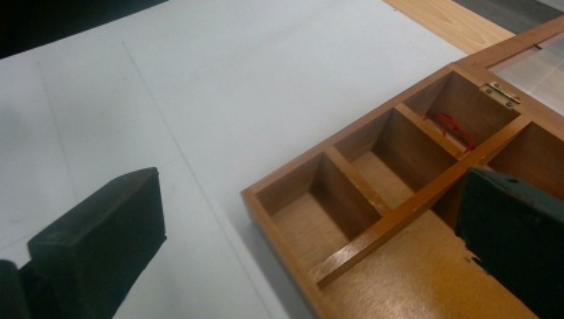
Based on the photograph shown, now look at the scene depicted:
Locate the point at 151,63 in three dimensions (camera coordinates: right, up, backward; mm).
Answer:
(-145, 106, -329)

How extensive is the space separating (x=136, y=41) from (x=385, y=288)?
1.195 ft

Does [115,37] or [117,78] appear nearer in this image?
[117,78]

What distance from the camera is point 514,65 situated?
25.0cm

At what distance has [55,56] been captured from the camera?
1.126 feet

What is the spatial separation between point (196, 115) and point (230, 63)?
7.6 cm

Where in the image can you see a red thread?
(452, 126)

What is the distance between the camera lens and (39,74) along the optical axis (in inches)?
12.94

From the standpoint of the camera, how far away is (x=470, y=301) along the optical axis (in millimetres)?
187

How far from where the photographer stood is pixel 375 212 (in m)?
0.173

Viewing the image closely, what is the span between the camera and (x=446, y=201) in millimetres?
208

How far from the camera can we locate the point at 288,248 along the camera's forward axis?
0.162 meters

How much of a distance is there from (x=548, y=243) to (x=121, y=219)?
0.095 m

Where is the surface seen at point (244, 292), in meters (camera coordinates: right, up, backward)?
(-0.025, -0.089, -0.199)

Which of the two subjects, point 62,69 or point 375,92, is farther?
point 62,69

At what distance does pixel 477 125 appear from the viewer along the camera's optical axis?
0.753 feet

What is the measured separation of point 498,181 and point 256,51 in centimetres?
29.5

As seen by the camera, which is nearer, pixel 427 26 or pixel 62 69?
pixel 62 69
